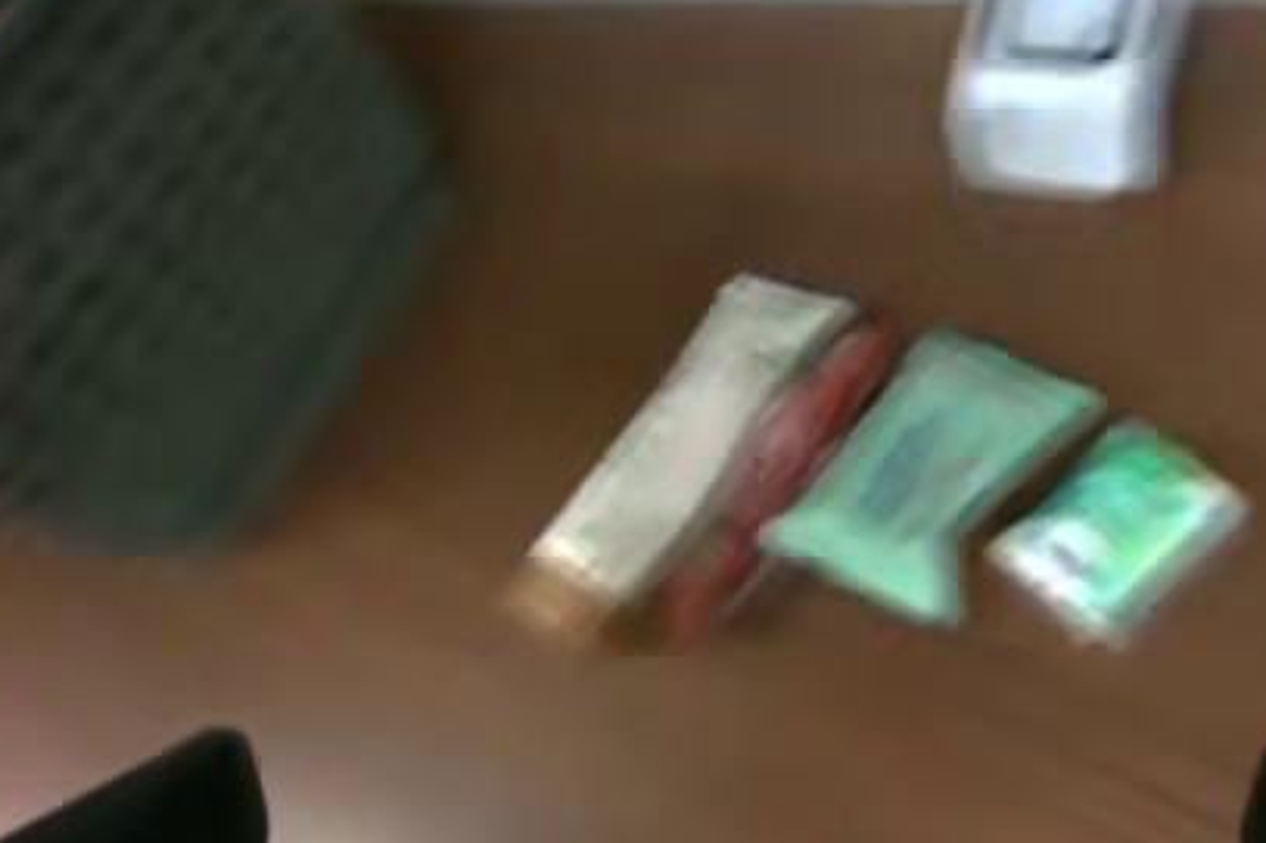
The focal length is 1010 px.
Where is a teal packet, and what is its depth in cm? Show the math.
Location: (931, 468)
Edges: (851, 589), (1014, 357)
Size in pixels = √((1014 - 851)² + (589 - 357)²) = 284 px
Real size ≈ 12.7 cm
Depth = focal length × real size / size in pixels = 1010 × 12.7 / 284 = 45.2 cm
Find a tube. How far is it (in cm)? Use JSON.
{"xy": [682, 452], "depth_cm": 50.2}
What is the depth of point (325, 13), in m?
0.60
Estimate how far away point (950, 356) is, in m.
0.46
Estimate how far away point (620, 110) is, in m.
0.71
